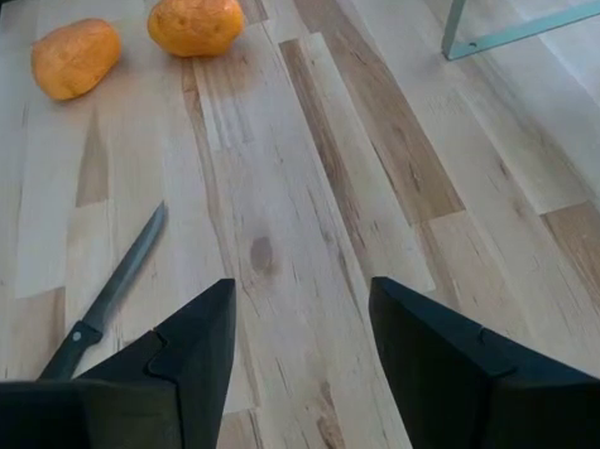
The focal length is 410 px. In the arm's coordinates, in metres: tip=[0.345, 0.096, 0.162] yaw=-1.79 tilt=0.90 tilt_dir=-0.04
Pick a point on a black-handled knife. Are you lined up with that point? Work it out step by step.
Black-handled knife: at (84, 336)
Where the gripper would land, going straight down: (346, 385)
Error right in the picture: about -0.179 m
Error up in the picture: about 0.034 m
Picture right, in the arm's axes = (cos(yaw), sin(yaw)) = (cos(-1.79), sin(-1.79)) = (-0.217, -0.976)
Picture up, in the arm's axes = (-sin(yaw), cos(yaw)) = (0.976, -0.217)
Move = error right * picture right + error up * picture up = -0.179 * (-0.217, -0.976) + 0.034 * (0.976, -0.217) = (0.072, 0.167) m
Goal = tip + move = (0.345, 0.096) + (0.072, 0.167) = (0.417, 0.263) m
Distance to move = sqrt(0.072^2 + 0.167^2) = 0.182 m
Lined up (within 0.02 m)? 0.182 >= 0.02, so no
